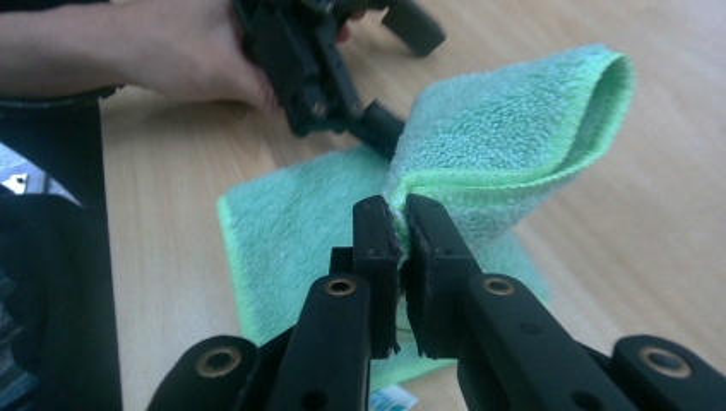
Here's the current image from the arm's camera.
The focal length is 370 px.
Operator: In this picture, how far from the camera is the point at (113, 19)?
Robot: Roughly 20.4 cm from the viewpoint.
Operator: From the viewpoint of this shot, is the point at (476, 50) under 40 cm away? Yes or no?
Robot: yes
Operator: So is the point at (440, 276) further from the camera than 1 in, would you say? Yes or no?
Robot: yes
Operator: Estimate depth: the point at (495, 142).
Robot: Close to 9.7 cm.
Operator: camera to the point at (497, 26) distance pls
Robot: 27.2 cm, roughly.
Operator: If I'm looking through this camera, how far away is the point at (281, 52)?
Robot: About 17.3 cm.
